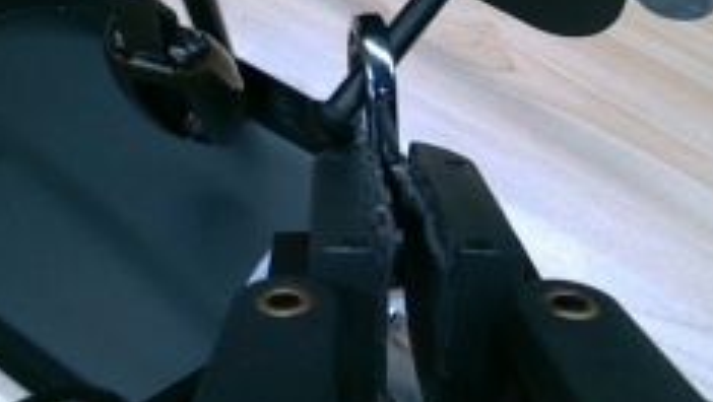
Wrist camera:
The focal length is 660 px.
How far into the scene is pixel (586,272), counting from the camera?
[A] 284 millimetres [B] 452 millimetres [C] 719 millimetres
A
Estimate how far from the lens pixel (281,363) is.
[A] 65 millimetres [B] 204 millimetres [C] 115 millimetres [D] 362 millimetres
A
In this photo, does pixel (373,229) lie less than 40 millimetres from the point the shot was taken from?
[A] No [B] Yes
A
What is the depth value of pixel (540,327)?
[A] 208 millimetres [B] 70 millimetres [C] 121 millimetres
B
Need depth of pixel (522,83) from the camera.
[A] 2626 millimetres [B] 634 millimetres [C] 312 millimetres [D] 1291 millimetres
C
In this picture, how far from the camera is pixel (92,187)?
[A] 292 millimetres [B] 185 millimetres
A
